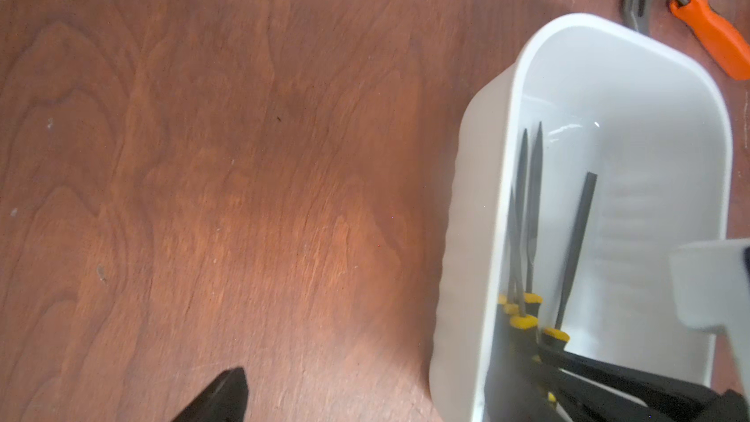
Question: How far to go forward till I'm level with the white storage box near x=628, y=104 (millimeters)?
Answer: about 164 mm

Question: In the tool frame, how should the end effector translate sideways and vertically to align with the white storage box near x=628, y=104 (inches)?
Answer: 7.5 in to the right; 1.9 in up

